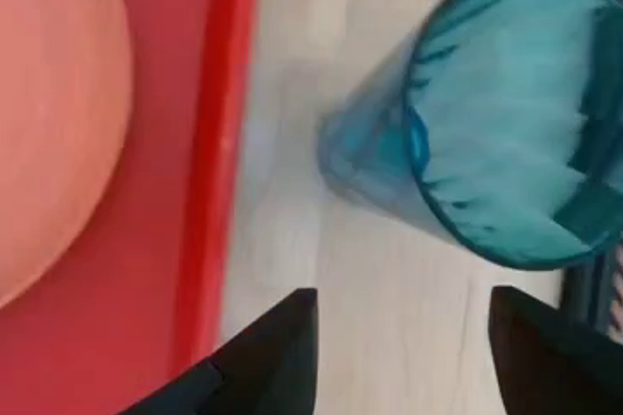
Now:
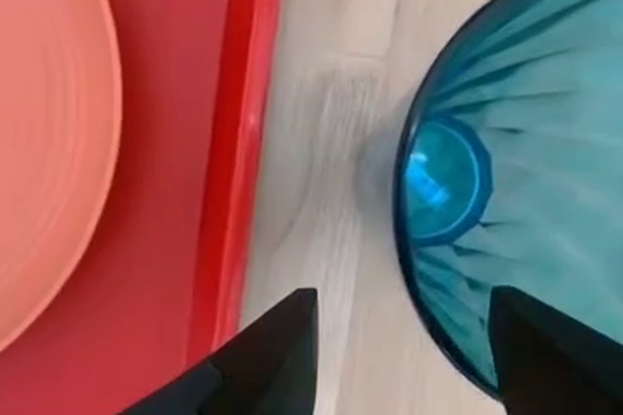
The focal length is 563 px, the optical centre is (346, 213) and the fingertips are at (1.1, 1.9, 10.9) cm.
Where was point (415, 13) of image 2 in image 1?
[364, 10]
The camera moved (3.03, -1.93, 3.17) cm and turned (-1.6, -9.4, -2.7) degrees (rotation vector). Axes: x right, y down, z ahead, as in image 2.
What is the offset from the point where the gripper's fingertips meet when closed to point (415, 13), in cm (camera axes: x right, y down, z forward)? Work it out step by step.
Match in image 1: (364, 10)
Lens distortion: small
With the camera's turn undone = (364, 10) rotated by (1.6, 9.4, 2.7) degrees = (469, -9)
Parallax in x = 469 - 415 = 54 px
Pixels from centre = 469 - 346 = 123 px
Depth = (focal length · move right - pixels from centre · move ahead) / parallax = (563 · 3.03 - 123 · 3.17) / 54 = (1705.89 - 389.91) / 54 = 1315.98 / 54 = 24.4 cm
Right of the camera = (x - centre x) · depth / focal length = (415 - 346) · 24.4 / 563 = 3.0 cm
Down from the camera = (y - centre y) · depth / focal length = (13 - 213) · 24.4 / 563 = -8.7 cm
Offset = (right, down, depth) - fingertips = (3.0, -8.7, 24.4) - (1.1, 1.9, 10.9) = (1.9, -10.6, 13.5) cm
Would closing now pinch that exact spot? no
